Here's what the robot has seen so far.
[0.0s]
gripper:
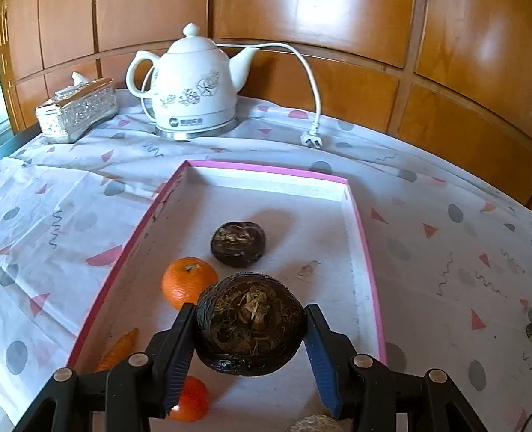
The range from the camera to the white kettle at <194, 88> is 365 millimetres.
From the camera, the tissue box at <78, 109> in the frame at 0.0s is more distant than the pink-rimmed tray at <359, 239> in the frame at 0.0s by 197 millimetres.
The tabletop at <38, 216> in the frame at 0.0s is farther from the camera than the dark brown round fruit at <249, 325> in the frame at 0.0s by 156 millimetres.
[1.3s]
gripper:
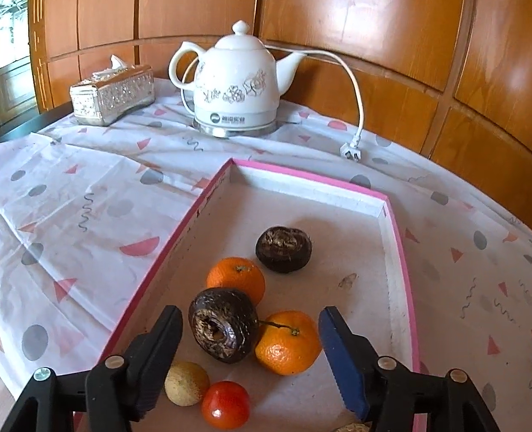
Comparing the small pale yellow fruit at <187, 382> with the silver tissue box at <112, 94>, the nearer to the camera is the small pale yellow fruit.
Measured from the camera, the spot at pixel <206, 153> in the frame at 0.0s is 355 millimetres away.
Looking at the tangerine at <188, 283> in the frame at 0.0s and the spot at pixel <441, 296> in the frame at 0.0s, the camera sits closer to the tangerine at <188, 283> in the frame at 0.0s.
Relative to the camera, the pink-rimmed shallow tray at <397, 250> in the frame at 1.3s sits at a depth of 221 millimetres.
